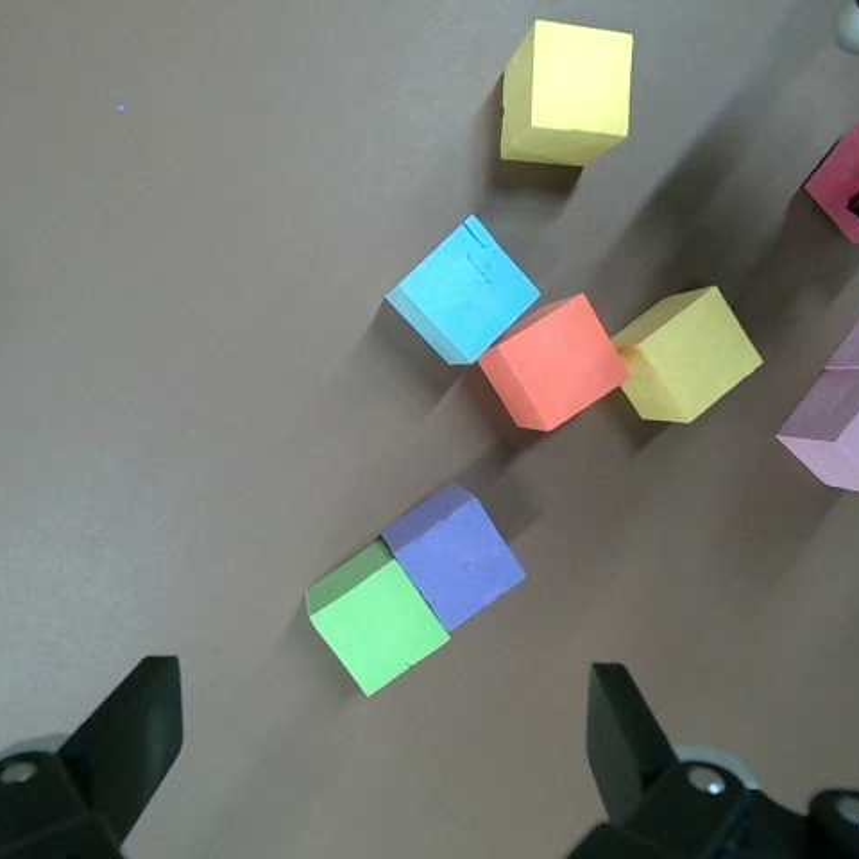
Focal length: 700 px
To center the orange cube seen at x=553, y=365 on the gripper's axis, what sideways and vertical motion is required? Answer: 8.3 cm right and 8.2 cm up
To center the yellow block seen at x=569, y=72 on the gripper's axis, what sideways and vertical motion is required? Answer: 9.0 cm right and 24.9 cm up
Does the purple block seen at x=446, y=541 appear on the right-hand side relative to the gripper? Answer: Yep
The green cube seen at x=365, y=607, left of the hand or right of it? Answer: Left
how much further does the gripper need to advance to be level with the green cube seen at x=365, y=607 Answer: Approx. 23.0 cm
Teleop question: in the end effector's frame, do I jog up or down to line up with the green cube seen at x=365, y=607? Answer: Down
